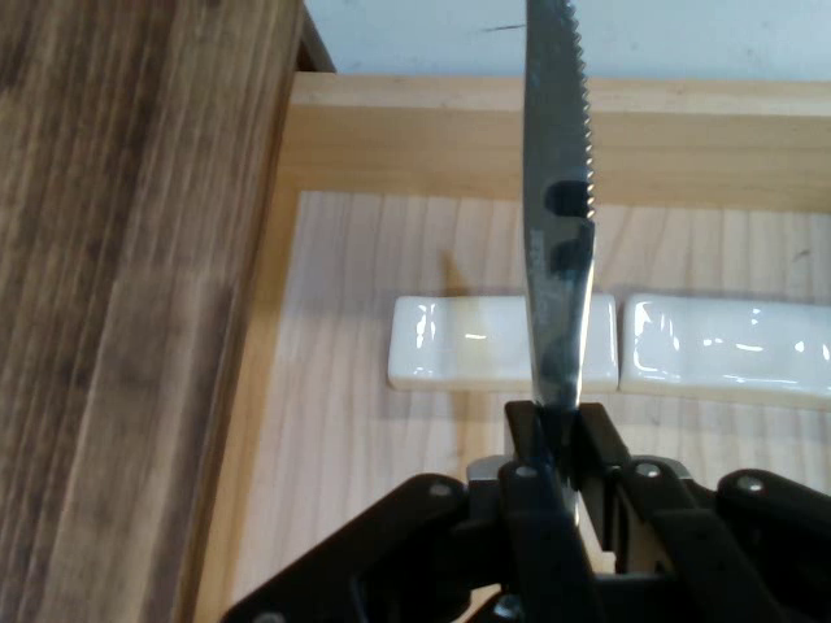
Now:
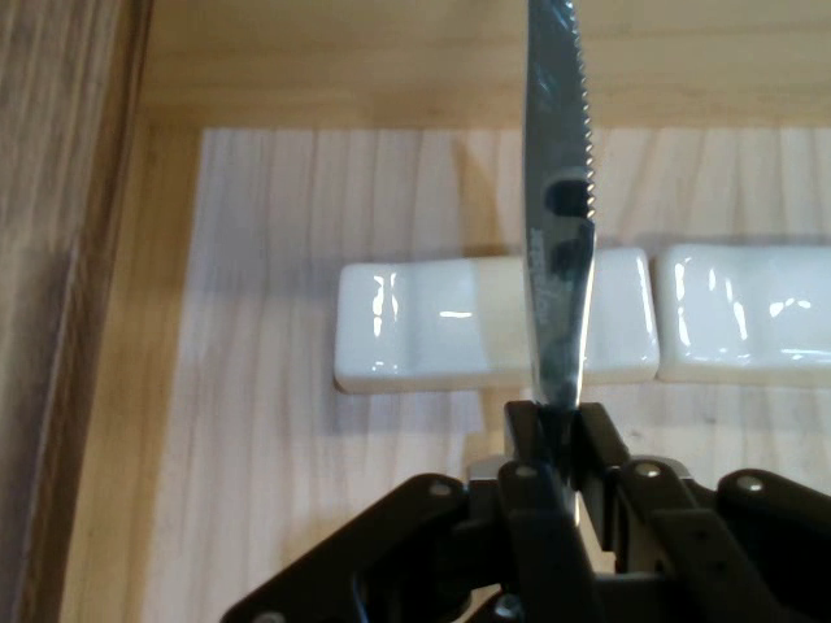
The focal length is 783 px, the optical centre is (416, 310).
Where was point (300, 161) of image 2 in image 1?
[369, 218]
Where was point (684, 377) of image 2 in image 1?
[639, 390]
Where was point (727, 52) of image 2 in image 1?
[675, 163]
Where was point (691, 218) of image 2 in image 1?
[653, 275]
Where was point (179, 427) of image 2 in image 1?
[274, 407]
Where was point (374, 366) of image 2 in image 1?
[416, 370]
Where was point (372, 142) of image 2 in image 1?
[423, 206]
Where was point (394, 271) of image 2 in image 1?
[433, 303]
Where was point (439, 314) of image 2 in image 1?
[464, 336]
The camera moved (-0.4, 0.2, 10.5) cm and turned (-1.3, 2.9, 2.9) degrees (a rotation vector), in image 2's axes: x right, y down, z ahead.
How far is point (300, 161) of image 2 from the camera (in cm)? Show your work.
Same point in image 1: (369, 218)
Lens distortion: small
Corrected for the turn = (369, 218) rotated by (1.3, -2.9, -2.9) degrees = (324, 203)
Shift in y = 203 - 161 = 42 px
Pixels from centre = 203 - 310 = -107 px
Depth = (focal length * move down - pixels from centre * move ahead) / shift = (783 * 0.2 - (-107) * 10.5) / 42 = (156.6 - (-1123.5)) / 42 = 1280.1 / 42 = 30.5 cm
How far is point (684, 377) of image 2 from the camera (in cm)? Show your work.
Same point in image 1: (639, 390)
Lens distortion: small
Corrected for the turn = (639, 390) rotated by (1.3, -2.9, -2.9) degrees = (600, 361)
Shift in x = 600 - 684 = -84 px
Pixels from centre = 600 - 416 = 184 px
Depth = (focal length * move right - pixels from centre * move ahead) / shift = (783 * (-0.4) - 184 * 10.5) / (-84) = (-313.2 - 1932) / (-84) = -2245.2 / (-84) = 26.7 cm
